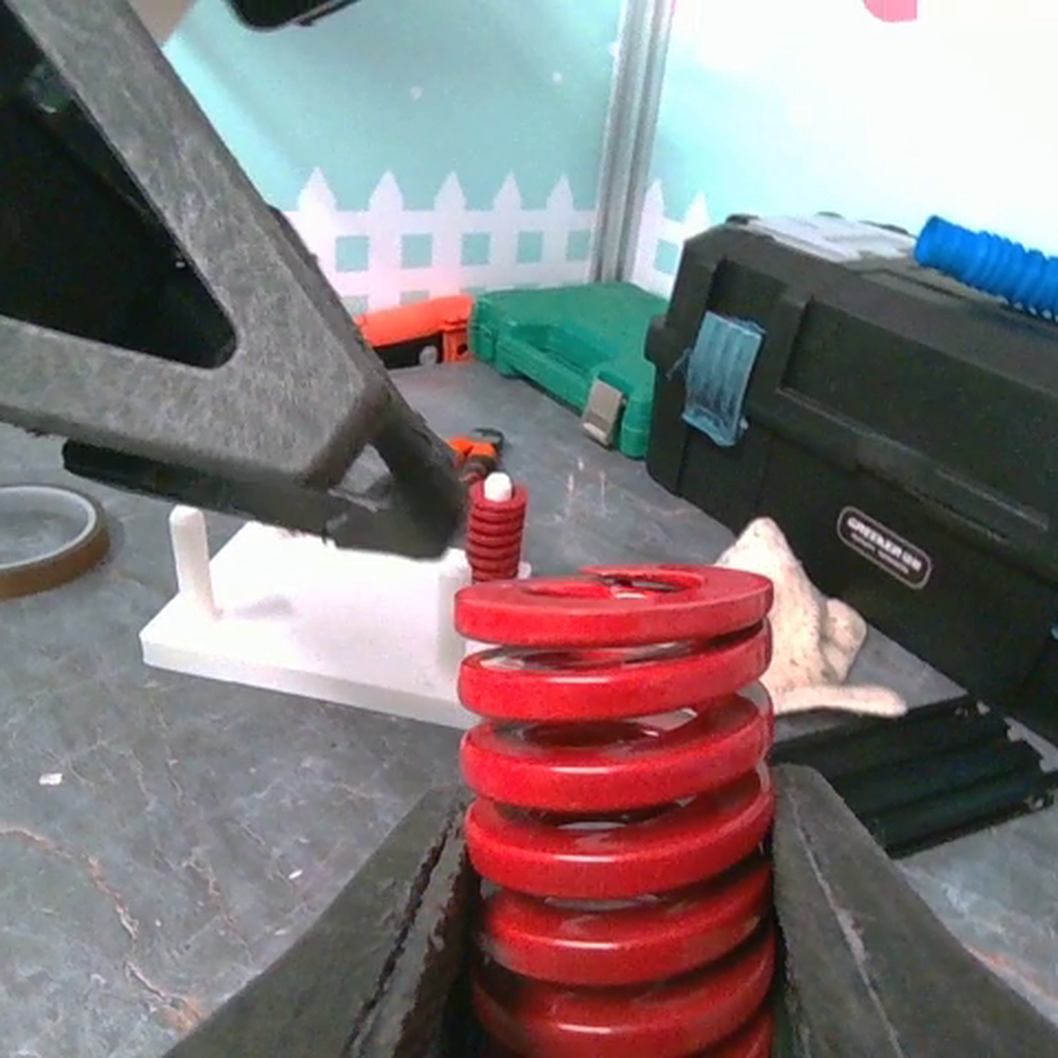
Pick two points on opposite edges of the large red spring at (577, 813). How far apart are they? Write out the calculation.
Physical size ≈ 2.8 cm
Endpoints: (469, 815), (773, 810)
Size in the image = sqrt((773 - 469)^2 + (815 - 810)^2) = 304 px
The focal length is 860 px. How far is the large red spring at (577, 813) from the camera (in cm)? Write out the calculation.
Distance = focal length * physical size / size in the image = 860 * 2.8 / 304 = 7.9 cm
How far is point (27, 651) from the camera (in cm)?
38.0
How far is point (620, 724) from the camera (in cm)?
7.8
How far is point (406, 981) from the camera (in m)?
0.06
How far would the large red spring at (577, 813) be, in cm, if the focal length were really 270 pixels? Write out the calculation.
Distance = focal length * physical size / size in the image = 270 * 2.8 / 304 = 2.5 cm
